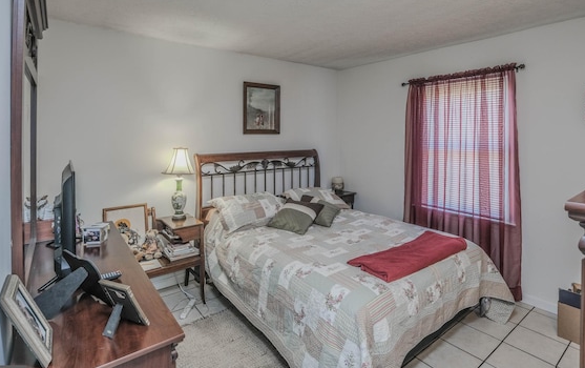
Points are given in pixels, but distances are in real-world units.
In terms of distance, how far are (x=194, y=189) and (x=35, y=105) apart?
1806mm

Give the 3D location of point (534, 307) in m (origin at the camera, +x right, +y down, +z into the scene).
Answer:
(2.20, 1.12, 2.99)

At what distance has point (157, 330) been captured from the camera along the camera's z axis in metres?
1.16

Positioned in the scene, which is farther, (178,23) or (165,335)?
(178,23)

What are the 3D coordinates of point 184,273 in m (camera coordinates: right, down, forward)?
(-1.14, 0.95, 3.47)

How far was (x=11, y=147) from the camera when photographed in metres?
1.01

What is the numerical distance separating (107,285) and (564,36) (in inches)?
144

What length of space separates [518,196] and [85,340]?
3.35 m

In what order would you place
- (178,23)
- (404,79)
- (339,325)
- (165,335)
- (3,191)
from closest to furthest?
(3,191) < (165,335) < (339,325) < (178,23) < (404,79)

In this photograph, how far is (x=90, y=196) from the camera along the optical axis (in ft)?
9.60

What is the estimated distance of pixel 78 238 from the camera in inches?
83.0

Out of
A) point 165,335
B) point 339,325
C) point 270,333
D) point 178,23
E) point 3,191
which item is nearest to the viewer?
point 3,191

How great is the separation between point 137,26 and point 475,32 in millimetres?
3046

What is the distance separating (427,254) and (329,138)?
8.68 ft

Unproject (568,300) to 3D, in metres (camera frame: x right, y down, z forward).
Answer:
(2.15, 0.90, 2.55)

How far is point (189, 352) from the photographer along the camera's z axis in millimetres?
2368

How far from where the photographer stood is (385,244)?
271 centimetres

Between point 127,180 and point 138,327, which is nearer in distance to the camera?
point 138,327

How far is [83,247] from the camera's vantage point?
1.98m

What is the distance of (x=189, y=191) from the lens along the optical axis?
349 centimetres

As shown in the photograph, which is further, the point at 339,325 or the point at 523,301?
the point at 523,301

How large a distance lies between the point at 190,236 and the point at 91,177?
102cm

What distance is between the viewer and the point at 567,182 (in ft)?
8.99
